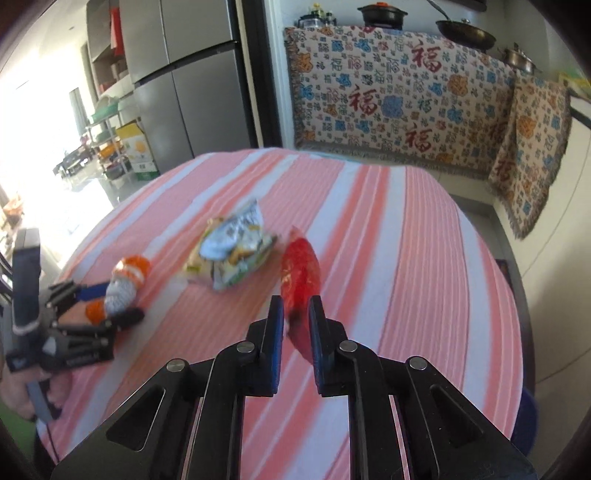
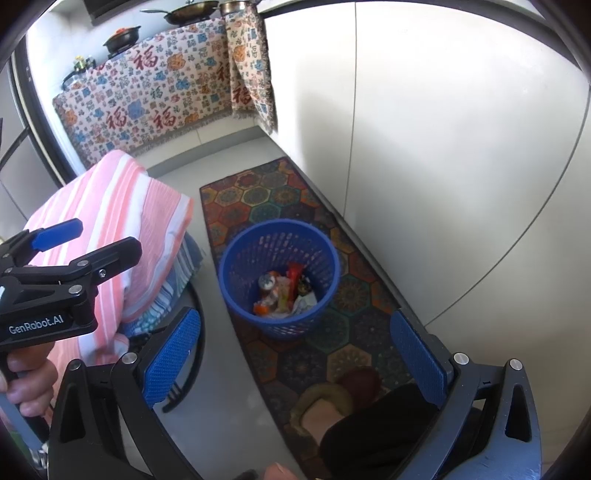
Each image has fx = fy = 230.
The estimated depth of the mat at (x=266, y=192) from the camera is 0.961 m.
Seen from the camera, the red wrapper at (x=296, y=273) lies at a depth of 0.614 m.
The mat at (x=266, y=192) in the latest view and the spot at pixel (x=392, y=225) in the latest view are 0.627 m apart.
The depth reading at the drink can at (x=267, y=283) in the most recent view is 0.613 m.
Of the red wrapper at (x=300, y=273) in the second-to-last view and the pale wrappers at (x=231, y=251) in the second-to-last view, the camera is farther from the pale wrappers.
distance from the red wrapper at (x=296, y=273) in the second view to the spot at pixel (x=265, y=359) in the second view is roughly 0.253 m
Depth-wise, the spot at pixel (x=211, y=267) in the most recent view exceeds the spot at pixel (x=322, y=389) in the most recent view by 0.333 m.
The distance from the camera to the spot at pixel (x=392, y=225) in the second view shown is 0.460 m.
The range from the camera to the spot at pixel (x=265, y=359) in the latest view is 0.561 m.
